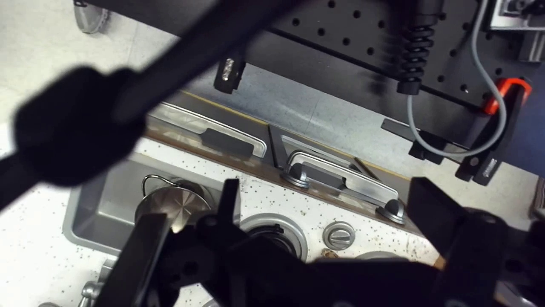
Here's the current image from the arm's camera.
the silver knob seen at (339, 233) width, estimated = 5 cm
